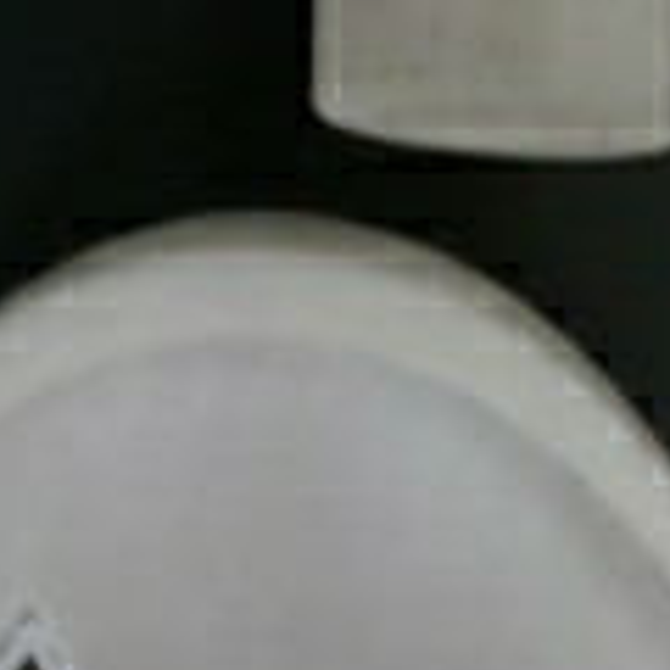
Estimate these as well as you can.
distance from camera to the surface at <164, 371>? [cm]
13.0

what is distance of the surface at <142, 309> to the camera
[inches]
4.7

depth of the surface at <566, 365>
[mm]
116

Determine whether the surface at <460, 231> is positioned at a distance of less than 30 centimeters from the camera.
Yes.

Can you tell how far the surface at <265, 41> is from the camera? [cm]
13.0

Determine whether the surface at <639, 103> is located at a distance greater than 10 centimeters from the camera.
No.

